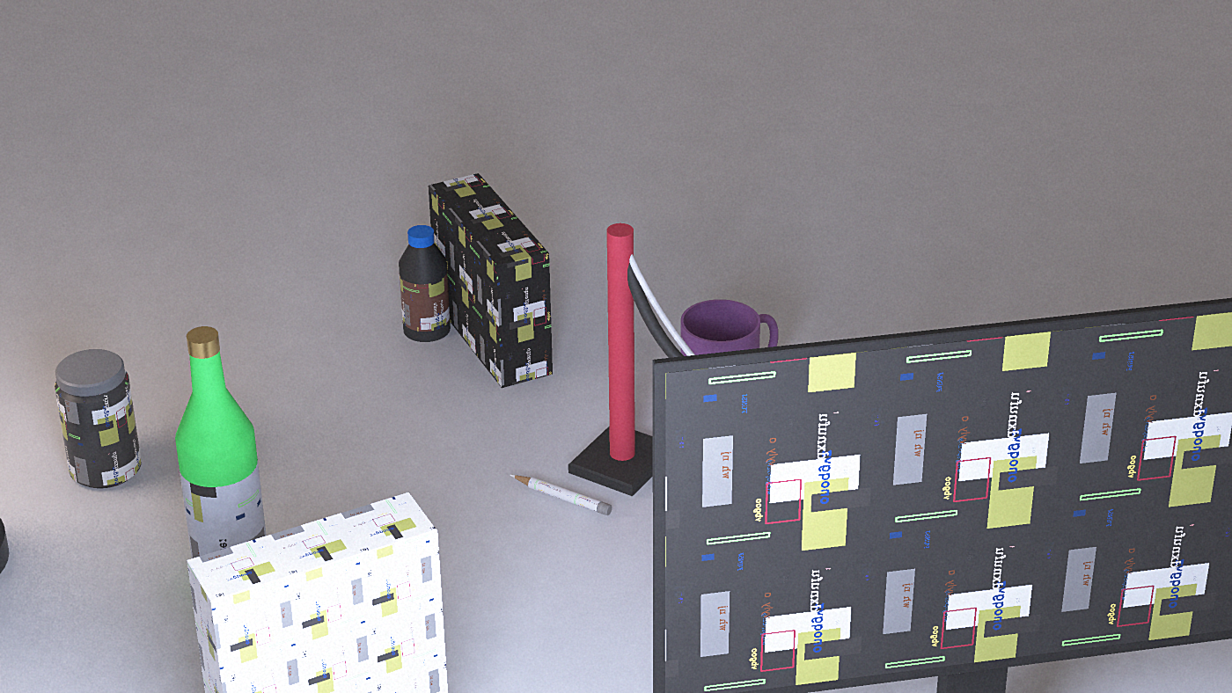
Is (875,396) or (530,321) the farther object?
(530,321)

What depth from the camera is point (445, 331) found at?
9.175 ft

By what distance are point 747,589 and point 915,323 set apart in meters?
0.89

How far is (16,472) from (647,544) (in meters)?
0.69

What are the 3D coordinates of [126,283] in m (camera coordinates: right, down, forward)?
(-0.594, -0.076, 2.903)

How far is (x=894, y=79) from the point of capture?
10.929ft

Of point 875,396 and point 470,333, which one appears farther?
point 470,333

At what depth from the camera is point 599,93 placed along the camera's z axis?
3304mm

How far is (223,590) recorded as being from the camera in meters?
1.94

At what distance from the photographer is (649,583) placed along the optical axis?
2417 mm

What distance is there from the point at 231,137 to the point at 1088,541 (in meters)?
1.56

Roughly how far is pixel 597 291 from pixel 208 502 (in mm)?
705

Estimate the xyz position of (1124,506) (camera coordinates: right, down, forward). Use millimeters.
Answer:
(428, 135, 2017)

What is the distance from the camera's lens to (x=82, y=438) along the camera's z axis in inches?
99.07

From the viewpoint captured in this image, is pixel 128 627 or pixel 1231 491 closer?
pixel 1231 491

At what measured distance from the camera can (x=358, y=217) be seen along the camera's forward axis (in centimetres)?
302.9

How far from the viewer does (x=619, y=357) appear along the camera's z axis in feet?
8.18
